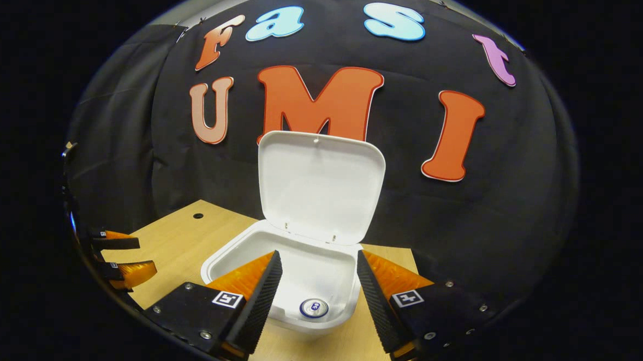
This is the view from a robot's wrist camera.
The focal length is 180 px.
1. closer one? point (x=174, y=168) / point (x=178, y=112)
point (x=178, y=112)
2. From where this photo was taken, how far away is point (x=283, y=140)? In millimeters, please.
about 237 mm
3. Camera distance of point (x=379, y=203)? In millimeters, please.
about 526 mm
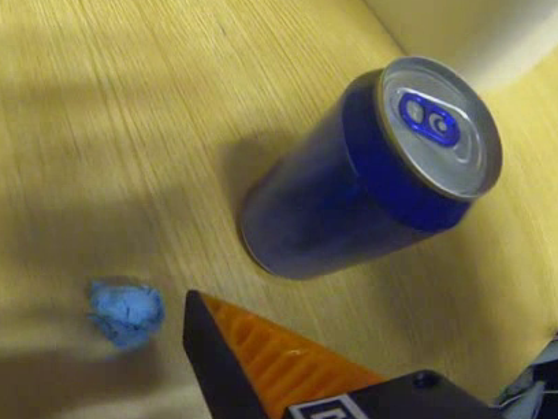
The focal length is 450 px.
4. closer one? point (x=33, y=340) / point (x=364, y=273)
point (x=33, y=340)
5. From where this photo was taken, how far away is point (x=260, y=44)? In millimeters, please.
about 227 mm
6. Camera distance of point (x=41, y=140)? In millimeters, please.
about 161 mm
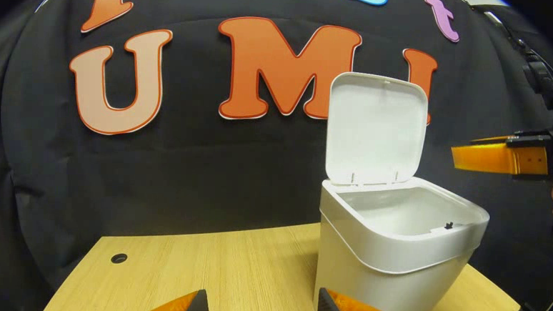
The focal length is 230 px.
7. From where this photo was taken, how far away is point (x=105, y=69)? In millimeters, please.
about 422 mm
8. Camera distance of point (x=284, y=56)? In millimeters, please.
about 519 mm
